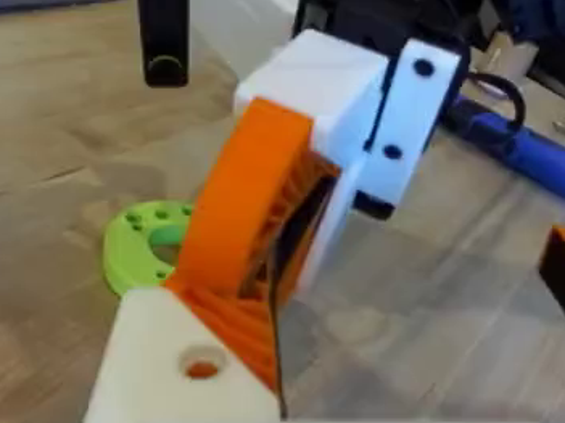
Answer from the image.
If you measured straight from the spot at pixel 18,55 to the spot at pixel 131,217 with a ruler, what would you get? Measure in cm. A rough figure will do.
approximately 23 centimeters

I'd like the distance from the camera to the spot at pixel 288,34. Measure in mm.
approximately 242 millimeters

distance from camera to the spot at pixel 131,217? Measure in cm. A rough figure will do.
approximately 37 centimeters

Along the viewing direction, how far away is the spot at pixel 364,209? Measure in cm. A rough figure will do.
approximately 26 centimeters

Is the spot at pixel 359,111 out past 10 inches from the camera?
no

